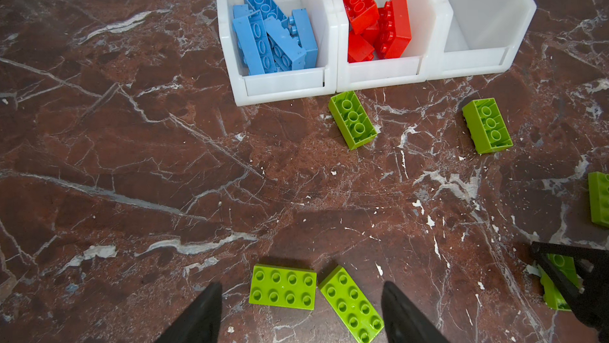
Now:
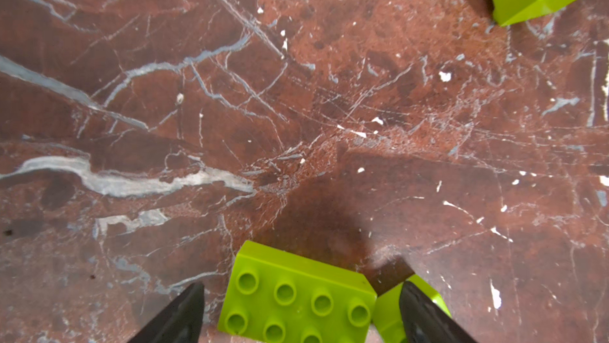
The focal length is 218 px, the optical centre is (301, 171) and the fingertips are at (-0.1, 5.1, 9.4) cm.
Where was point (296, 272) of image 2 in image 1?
[280, 268]
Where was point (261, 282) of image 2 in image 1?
[266, 275]
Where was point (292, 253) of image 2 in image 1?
[278, 265]
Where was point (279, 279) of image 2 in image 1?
[273, 272]
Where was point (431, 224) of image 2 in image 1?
[341, 239]
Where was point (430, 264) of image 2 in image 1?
[345, 259]
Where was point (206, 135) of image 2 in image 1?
[232, 217]
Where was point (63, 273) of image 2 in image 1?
[169, 298]
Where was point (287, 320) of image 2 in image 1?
[278, 290]
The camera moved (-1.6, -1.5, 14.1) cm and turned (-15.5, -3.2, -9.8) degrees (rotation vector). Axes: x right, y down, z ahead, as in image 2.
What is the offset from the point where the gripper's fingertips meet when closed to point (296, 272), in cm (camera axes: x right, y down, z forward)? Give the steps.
Same point in image 1: (280, 268)
Lens distortion: small, but non-square pixels can throw off triangulation
Depth by eye ≈ 9.3 cm
Right of the camera ≈ -0.2 cm
Down from the camera ≈ 4.0 cm
From the fingertips = (right, down, depth) − fingertips = (-0.2, 4.0, 9.3) − (-0.1, 5.1, 9.4) = (-0.1, -1.1, -0.1) cm
Between the fingers? maybe
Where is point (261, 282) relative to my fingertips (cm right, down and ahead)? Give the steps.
Same point in image 1: (266, 275)
Lens distortion: small, but non-square pixels can throw off triangulation
Depth by eye ≈ 9.2 cm
Right of the camera ≈ -1.6 cm
Down from the camera ≈ 4.4 cm
From the fingertips = (right, down, depth) − fingertips = (-1.6, 4.4, 9.2) − (-0.1, 5.1, 9.4) = (-1.5, -0.7, -0.2) cm
Between the fingers? yes
